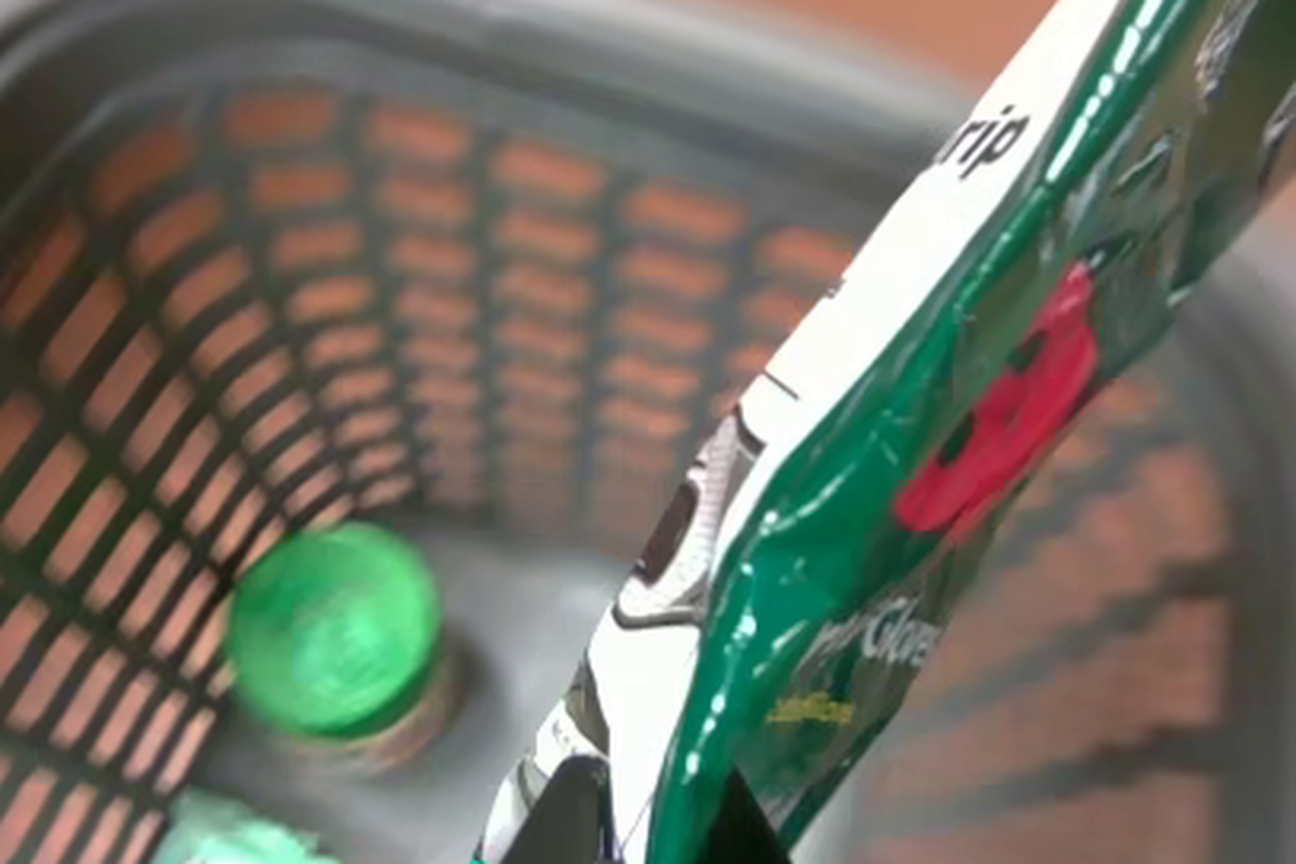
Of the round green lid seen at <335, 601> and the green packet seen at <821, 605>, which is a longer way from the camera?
the round green lid
